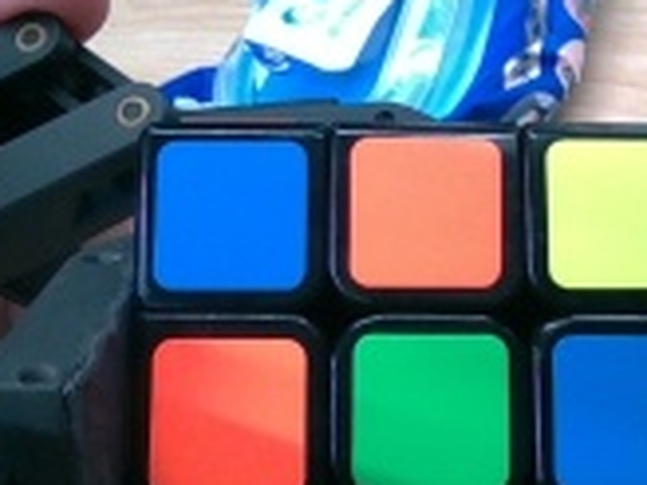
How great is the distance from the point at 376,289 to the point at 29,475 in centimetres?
3.6

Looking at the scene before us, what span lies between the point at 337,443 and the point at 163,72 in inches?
12.55

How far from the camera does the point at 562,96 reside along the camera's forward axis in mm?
233

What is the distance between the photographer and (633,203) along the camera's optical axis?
87mm

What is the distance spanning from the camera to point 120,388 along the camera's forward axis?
81 mm

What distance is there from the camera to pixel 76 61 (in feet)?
0.445

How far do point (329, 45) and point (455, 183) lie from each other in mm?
180

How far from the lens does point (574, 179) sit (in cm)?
8.7

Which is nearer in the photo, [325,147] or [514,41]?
[325,147]

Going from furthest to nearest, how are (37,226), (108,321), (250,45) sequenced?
(250,45)
(37,226)
(108,321)

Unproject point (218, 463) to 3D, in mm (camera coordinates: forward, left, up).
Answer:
(83, 10, -21)

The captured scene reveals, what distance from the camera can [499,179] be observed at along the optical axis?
3.46 inches

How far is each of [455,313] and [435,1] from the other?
19.9cm

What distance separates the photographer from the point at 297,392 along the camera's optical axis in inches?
3.30

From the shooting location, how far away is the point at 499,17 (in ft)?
0.843

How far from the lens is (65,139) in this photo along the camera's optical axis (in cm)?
12.7

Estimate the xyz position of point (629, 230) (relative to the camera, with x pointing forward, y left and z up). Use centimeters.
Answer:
(8.7, -3.1, 0.1)

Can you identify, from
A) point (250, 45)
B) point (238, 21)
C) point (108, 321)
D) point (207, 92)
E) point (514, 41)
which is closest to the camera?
point (108, 321)

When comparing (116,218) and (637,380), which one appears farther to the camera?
(116,218)

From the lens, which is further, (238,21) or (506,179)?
(238,21)

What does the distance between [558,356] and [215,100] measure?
0.221 m

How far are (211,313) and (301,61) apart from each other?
18.7cm

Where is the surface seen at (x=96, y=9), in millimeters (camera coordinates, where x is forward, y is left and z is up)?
(140, 37, 38)
